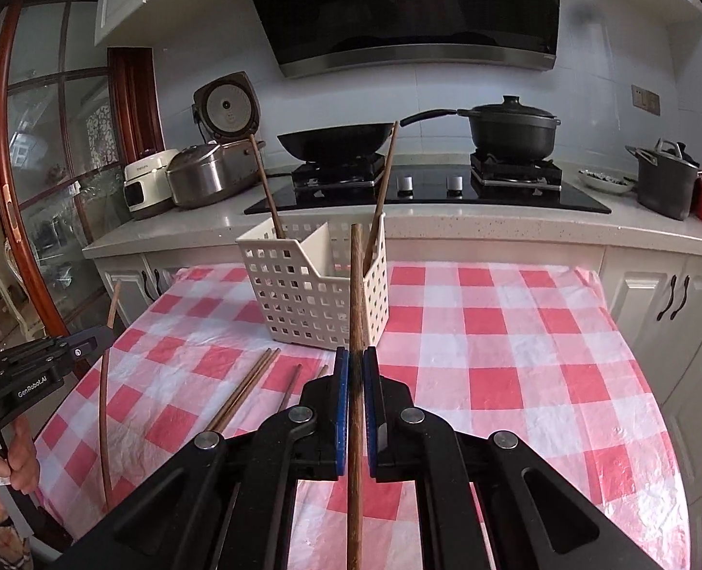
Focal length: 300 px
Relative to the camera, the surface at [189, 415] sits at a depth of 0.28m.
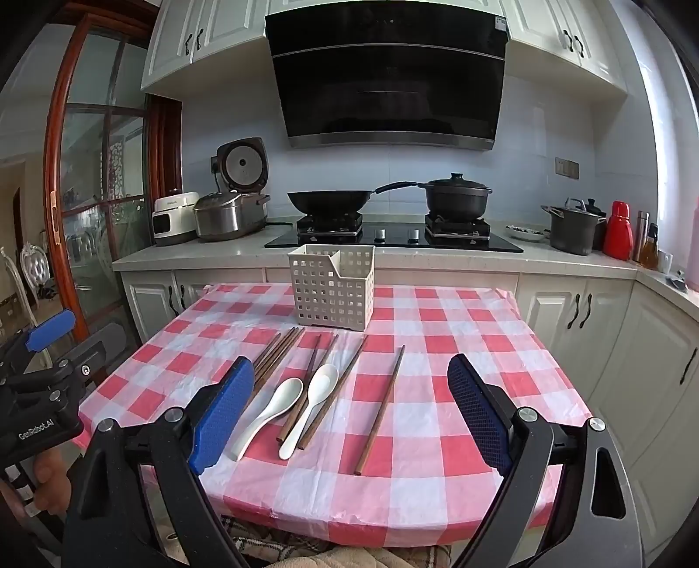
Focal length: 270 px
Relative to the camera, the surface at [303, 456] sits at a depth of 0.26m.
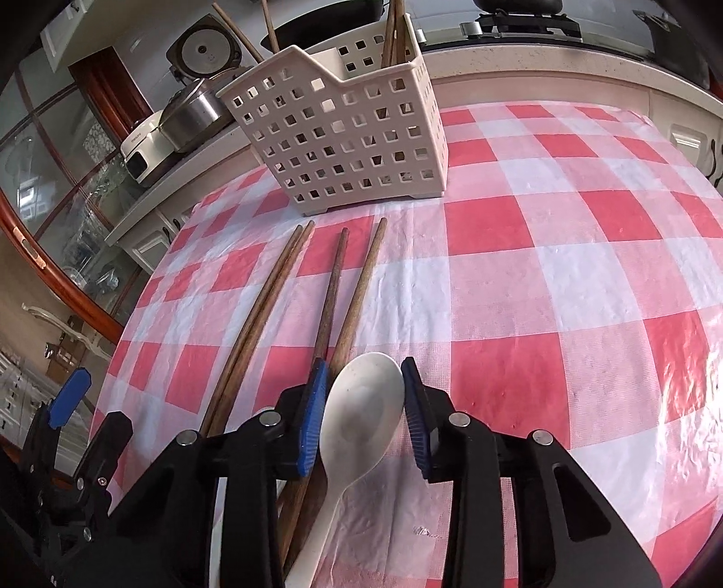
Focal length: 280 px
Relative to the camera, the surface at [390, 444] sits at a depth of 0.11m.
